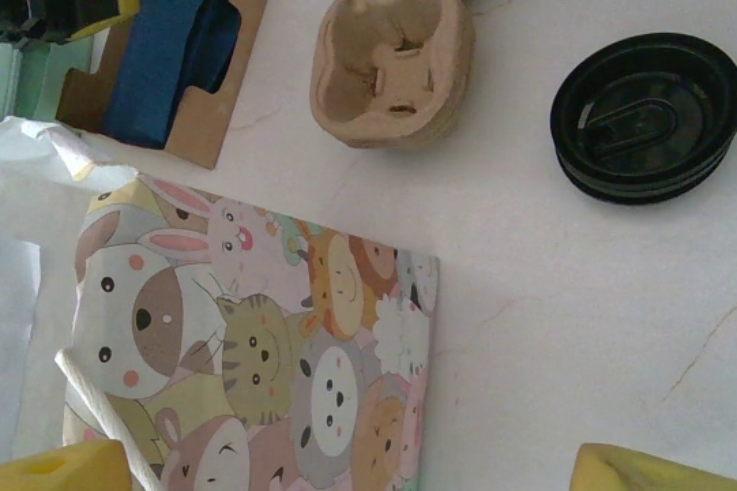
Question: After mirroring the image left-to-right, is the black lid on the left or right side?
Answer: left

Question: If the image is covered over from the bottom upward, is the black lid hidden before the brown pulp cup carrier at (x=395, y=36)?
Answer: yes

Question: If the black lid were pushed directly away from the brown pulp cup carrier, would it move to the left or right in the image?
Answer: right

